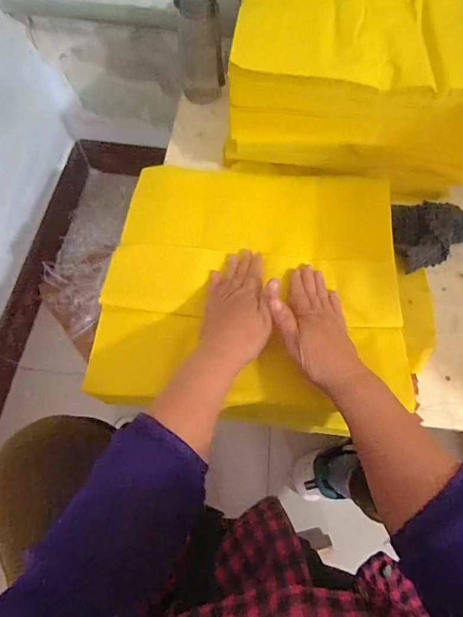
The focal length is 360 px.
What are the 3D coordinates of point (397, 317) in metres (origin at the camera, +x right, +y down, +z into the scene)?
(0.200, 0.009, 0.435)

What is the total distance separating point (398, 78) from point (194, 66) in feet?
1.164

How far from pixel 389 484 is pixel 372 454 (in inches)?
0.97

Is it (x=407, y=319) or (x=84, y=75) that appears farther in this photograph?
(x=84, y=75)

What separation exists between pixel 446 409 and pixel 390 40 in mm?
472

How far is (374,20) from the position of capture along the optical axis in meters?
0.437

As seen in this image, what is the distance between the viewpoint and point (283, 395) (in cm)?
42.2

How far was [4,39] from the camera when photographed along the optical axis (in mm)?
697

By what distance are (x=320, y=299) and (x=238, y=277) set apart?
0.338 feet

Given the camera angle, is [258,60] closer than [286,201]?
Yes

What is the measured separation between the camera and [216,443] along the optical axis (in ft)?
2.799

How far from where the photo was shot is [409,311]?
0.516 meters

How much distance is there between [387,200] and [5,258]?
0.783 metres

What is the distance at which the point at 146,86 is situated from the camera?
0.842 m

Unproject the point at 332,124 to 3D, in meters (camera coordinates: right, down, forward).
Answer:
(0.139, -0.252, 0.470)

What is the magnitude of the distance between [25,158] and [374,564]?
0.967m

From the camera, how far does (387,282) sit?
45.1cm

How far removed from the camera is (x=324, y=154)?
524 millimetres

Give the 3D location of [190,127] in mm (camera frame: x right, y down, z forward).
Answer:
(-75, -334, 637)

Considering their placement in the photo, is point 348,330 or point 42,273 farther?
point 42,273

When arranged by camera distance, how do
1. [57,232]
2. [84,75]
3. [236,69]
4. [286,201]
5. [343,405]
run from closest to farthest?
[343,405], [236,69], [286,201], [84,75], [57,232]

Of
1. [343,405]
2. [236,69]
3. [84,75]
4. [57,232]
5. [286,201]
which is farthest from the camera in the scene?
[57,232]

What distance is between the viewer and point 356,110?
441 millimetres
